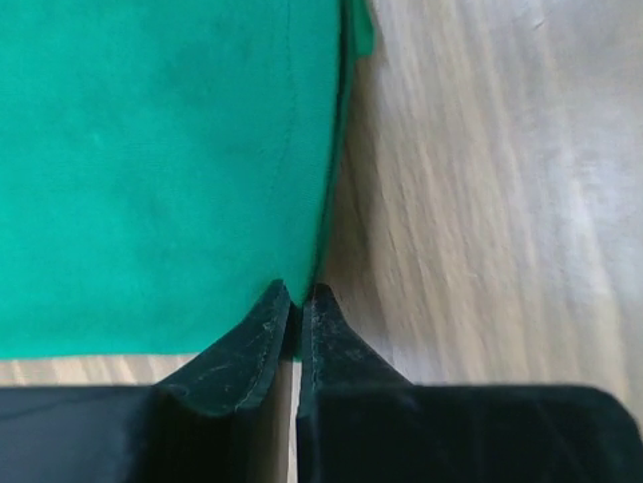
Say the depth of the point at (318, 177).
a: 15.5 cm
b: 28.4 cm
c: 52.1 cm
a
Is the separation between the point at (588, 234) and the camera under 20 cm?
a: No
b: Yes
b
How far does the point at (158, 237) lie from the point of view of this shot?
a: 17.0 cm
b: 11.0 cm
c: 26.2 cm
a
